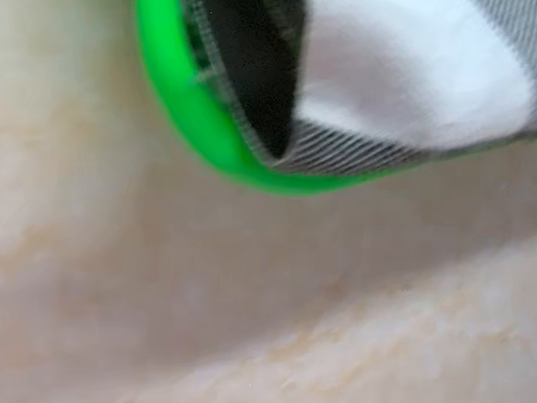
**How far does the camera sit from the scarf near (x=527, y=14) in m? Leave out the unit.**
0.210

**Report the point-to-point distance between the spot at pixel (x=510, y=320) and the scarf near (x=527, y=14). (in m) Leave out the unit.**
0.270

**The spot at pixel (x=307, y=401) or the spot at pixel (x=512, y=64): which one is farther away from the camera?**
spot at pixel (x=307, y=401)

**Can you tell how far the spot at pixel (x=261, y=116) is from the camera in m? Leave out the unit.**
0.173

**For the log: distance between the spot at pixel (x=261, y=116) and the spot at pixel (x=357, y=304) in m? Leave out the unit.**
0.204

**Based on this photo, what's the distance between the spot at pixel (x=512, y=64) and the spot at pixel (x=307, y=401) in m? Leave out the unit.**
0.219

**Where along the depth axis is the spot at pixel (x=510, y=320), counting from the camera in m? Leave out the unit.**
0.429

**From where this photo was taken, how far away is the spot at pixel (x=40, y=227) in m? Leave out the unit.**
0.232

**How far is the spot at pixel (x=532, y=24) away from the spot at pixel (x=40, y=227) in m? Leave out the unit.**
0.217

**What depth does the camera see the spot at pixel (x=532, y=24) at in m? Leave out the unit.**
0.211

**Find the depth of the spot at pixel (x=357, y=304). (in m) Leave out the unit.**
0.350

